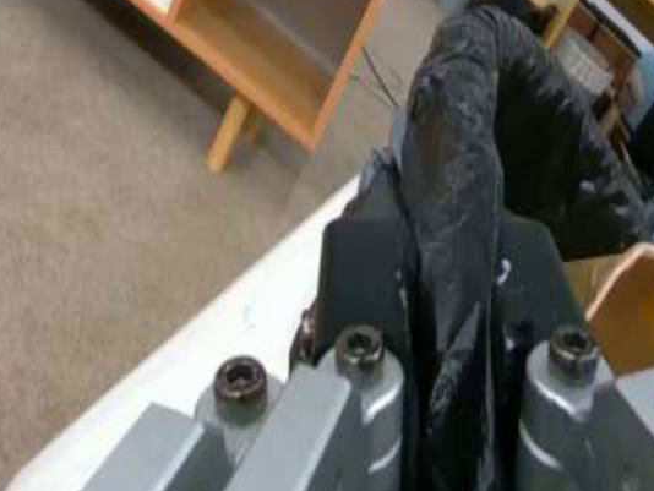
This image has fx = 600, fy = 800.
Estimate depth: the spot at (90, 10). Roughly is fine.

It's about 123 centimeters away.

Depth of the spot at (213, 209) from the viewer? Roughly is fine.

Close to 106 centimeters.

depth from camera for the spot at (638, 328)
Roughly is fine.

It's 21 centimeters away.

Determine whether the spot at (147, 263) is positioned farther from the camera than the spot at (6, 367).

yep

